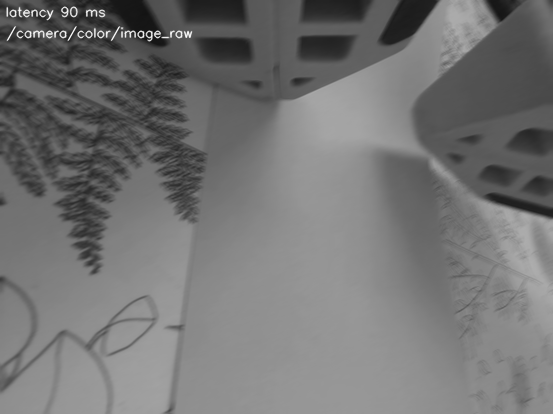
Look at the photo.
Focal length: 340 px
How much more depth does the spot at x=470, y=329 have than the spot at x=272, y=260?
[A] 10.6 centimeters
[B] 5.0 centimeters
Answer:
B
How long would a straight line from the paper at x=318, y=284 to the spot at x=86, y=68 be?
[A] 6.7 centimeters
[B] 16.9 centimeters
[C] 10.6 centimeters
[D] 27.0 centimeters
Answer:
A
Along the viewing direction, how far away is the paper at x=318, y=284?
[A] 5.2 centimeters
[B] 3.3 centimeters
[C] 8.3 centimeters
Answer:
C
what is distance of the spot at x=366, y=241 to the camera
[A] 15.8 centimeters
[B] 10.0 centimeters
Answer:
B
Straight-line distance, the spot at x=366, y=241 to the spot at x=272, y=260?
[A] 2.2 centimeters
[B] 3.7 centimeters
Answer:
B
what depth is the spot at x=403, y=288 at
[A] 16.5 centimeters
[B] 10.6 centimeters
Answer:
B
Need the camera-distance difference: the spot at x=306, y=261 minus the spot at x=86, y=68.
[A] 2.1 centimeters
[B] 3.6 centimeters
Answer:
A
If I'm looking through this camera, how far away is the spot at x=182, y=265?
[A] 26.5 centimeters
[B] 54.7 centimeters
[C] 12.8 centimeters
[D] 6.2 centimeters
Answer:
D
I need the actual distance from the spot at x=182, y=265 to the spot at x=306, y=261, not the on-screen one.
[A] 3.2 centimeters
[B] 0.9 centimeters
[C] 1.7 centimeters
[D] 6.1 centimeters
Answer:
A
